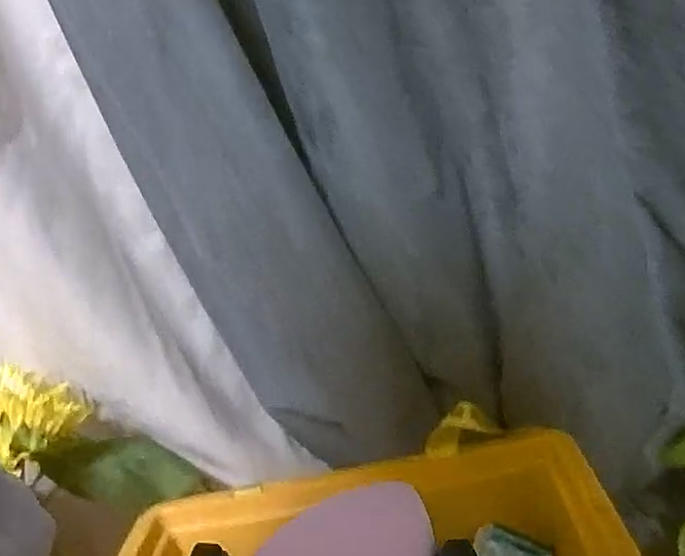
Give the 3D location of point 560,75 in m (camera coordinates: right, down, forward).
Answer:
(0.117, -0.115, 0.323)

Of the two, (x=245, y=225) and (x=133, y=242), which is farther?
(x=133, y=242)

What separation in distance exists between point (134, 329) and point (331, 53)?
23.6 cm

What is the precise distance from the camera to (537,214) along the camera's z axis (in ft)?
1.138

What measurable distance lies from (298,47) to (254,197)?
97mm

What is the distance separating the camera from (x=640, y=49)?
15.05 inches

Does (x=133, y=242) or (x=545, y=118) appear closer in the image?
(x=545, y=118)

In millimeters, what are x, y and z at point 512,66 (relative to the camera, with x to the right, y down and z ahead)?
(91, -118, 325)

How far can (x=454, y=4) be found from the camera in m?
0.399

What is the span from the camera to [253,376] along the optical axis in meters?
0.514

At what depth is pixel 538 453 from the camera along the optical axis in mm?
373

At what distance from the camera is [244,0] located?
371mm

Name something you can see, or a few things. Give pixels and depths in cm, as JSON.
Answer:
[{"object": "yellow bin", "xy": [579, 507], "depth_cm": 30.9}]

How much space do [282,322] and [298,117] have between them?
0.452ft

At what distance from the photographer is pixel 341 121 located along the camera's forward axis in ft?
1.246

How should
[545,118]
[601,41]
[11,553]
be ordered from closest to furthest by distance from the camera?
1. [11,553]
2. [545,118]
3. [601,41]

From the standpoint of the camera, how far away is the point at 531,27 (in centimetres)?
31.5

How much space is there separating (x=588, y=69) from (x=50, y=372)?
1.380 ft
